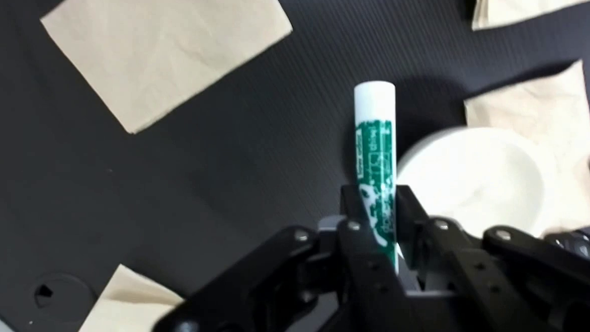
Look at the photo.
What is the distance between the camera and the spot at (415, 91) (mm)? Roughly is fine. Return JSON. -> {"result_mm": 306}
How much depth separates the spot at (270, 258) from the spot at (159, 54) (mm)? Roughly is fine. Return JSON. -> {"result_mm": 188}
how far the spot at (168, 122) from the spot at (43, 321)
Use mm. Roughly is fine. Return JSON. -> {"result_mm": 272}
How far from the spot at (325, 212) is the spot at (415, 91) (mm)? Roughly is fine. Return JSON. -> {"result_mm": 136}
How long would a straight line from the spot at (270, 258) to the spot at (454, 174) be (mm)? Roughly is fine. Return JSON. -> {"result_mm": 264}
